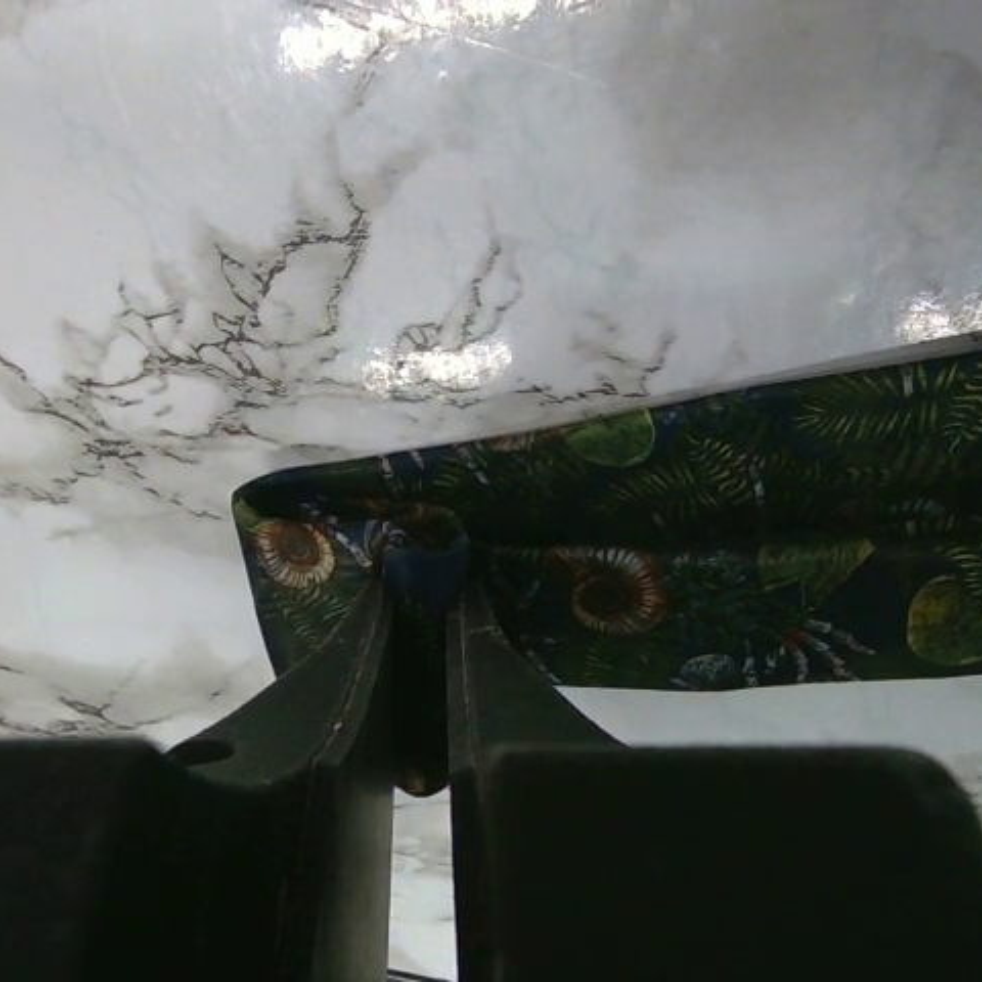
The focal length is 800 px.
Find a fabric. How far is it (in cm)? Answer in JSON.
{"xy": [878, 522], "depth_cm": 13.3}
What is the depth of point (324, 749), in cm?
7.6
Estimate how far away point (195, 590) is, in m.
0.19
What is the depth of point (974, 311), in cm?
11.8
